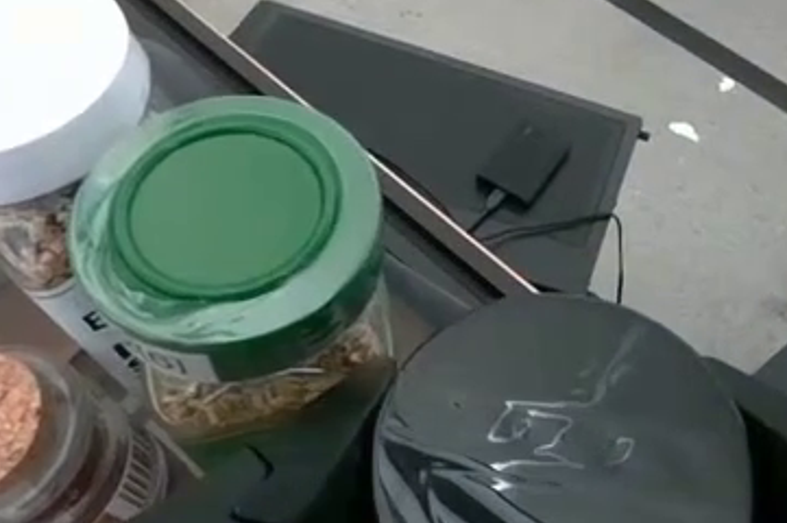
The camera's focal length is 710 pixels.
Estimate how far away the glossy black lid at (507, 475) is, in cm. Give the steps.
Real size ≈ 4.1 cm
Edge pixels: (373, 475), (751, 475)
Size in pixels = 751 - 373 = 378 px
Depth = focal length × real size / size in pixels = 710 × 4.1 / 378 = 7.7 cm
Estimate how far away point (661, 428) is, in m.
0.079
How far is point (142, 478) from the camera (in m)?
0.170
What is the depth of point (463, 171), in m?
0.708
